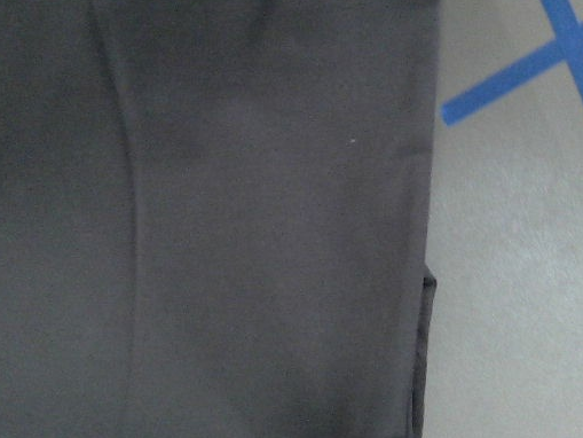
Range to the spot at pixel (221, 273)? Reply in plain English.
I'd estimate 0.219 m.
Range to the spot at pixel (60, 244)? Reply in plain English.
I'd estimate 0.224 m.
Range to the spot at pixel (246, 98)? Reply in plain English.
I'd estimate 0.212 m.
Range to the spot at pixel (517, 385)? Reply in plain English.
I'd estimate 0.250 m.
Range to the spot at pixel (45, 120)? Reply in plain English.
I'd estimate 0.222 m.
